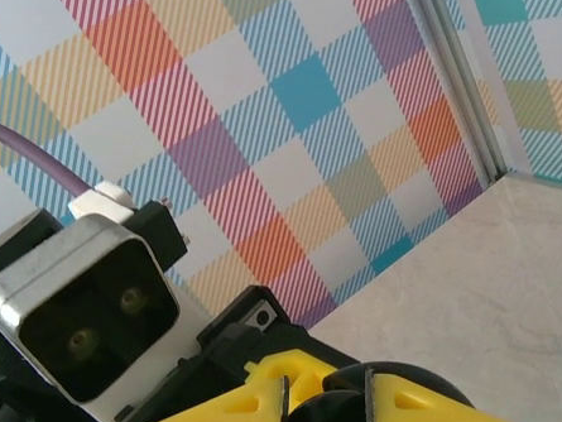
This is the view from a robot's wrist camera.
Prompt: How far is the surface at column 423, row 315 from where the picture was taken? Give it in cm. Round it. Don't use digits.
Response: Sixty-six centimetres.

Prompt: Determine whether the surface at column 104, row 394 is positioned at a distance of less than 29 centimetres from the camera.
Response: Yes.

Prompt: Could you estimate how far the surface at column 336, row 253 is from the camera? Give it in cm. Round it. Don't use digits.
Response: Eighty-two centimetres.

